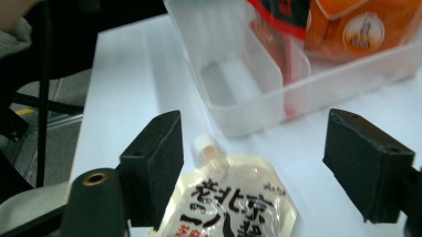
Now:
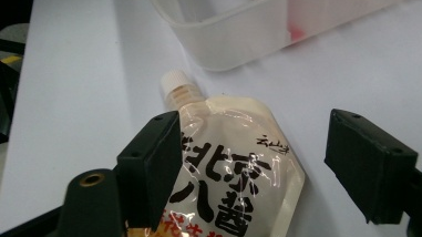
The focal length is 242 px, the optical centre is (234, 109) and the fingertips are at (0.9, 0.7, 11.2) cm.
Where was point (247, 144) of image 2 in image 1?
[257, 188]
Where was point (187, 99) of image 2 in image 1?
[213, 155]
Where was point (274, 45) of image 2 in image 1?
[274, 120]
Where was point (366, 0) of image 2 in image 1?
[336, 93]
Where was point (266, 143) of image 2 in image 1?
[270, 187]
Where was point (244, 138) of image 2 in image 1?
[254, 184]
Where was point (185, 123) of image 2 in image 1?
[212, 173]
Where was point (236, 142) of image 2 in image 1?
[249, 186]
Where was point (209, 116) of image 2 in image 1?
[229, 168]
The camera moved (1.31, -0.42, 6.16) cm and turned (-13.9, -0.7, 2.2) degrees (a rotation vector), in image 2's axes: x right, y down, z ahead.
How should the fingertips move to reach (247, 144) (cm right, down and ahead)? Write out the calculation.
Same point in image 1: (257, 188)
Lens distortion: small
Without the rotation = (257, 188) rotated by (13.9, 0.7, -2.2) degrees = (261, 126)
Disparity in y = 126 − 144 = -18 px
Pixels from centre = 126 − 109 = 17 px
Depth = (focal length × move down − pixels from centre × move ahead) ÷ disparity = (242 × (-0.42) − 17 × 6.16) ÷ (-18) = (-101.64 − 104.72) ÷ (-18) = -206.36 ÷ (-18) = 11.5 cm
Right of the camera = (x − centre x) × depth ÷ focal length = (247 − 234) × 11.5 ÷ 242 = 0.6 cm
Down from the camera = (y − centre y) × depth ÷ focal length = (144 − 109) × 11.5 ÷ 242 = 1.7 cm
Offset = (right, down, depth) − fingertips = (0.6, 1.7, 11.5) − (0.9, 0.7, 11.2) = (-0.3, 1.0, 0.3) cm
Between the fingers? maybe
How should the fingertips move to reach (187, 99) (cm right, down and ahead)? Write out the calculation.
Same point in image 1: (213, 155)
Lens distortion: small
Without the rotation = (213, 155) rotated by (13.9, 0.7, -2.2) degrees = (217, 96)
Disparity in x = 217 − 187 = 30 px
Pixels from centre = 217 − 234 = -17 px
Depth = (focal length × move right − pixels from centre × move ahead) ÷ disparity = (242 × 1.31 − (-17) × 6.16) ÷ 30 = (317.02 − (-104.72)) ÷ 30 = 421.74 ÷ 30 = 14.1 cm
Right of the camera = (x − centre x) × depth ÷ focal length = (187 − 234) × 14.1 ÷ 242 = -2.7 cm
Down from the camera = (y − centre y) × depth ÷ focal length = (99 − 109) × 14.1 ÷ 242 = -0.6 cm
Offset = (right, down, depth) − fingertips = (-2.7, -0.6, 14.1) − (0.9, 0.7, 11.2) = (-3.6, -1.3, 2.9) cm
Between the fingers? no
